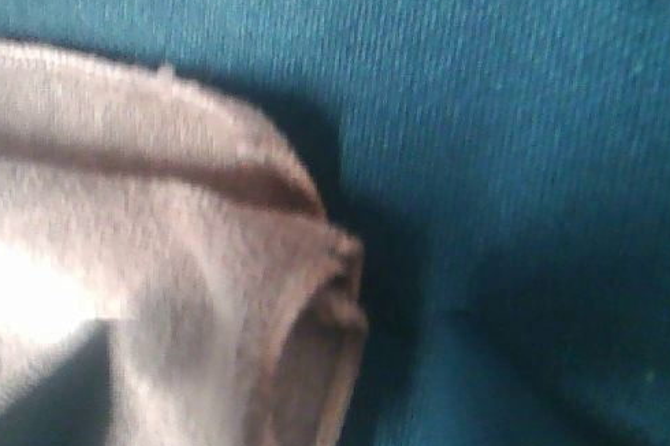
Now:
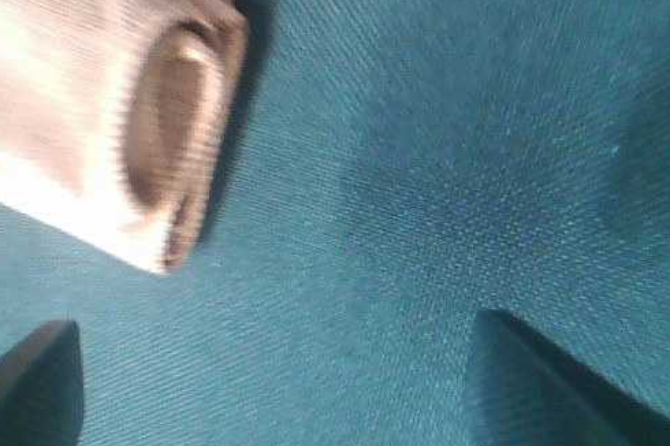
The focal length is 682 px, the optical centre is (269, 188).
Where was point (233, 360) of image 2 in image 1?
out of view
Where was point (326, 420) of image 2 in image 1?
out of view
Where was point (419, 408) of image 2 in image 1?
out of view
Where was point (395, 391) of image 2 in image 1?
out of view
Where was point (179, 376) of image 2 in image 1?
out of view
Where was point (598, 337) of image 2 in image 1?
out of view
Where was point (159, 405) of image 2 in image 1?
out of view
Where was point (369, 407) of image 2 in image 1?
out of view
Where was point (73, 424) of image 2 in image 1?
on the gripper
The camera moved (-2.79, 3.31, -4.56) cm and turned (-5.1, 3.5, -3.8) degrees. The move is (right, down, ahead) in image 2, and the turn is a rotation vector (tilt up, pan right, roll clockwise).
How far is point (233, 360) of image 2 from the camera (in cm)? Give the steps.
Match in image 1: out of view, so can't triangulate
Estimated depth: about 22.5 cm
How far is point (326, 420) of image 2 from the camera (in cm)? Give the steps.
Match in image 1: out of view, so can't triangulate
Estimated depth: about 21.5 cm
